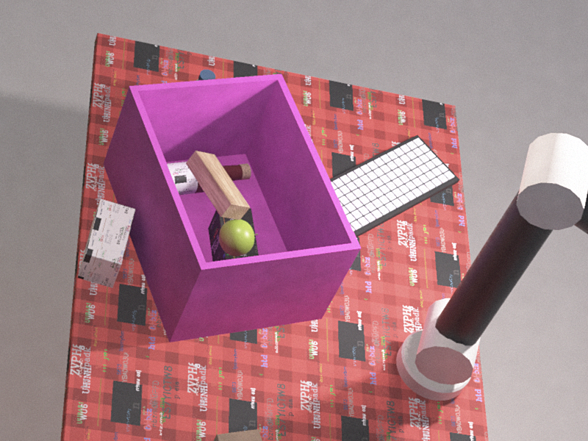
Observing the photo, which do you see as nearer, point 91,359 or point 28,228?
point 91,359

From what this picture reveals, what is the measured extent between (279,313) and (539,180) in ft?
2.00

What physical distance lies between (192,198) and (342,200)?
0.30m

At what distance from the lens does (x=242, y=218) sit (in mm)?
3026

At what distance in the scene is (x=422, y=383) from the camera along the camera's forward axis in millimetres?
2969

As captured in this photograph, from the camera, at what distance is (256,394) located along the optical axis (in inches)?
113.77

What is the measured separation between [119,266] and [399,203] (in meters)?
0.63

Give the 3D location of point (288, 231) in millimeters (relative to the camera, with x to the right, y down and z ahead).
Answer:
(-10, 20, 3088)

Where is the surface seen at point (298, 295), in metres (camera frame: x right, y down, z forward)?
(0.007, 0.131, 2.926)

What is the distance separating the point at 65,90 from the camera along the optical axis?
430.3 cm

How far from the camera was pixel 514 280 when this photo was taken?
276.8cm

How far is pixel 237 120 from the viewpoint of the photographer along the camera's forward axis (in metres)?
3.12

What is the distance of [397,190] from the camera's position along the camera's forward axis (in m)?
3.26

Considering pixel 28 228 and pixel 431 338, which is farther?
pixel 28 228

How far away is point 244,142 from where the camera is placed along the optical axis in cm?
318.8

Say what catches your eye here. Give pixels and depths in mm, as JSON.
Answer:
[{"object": "block", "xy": [217, 185], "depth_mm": 2918}]

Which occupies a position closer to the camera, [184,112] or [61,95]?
[184,112]

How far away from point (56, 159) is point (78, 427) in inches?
59.54
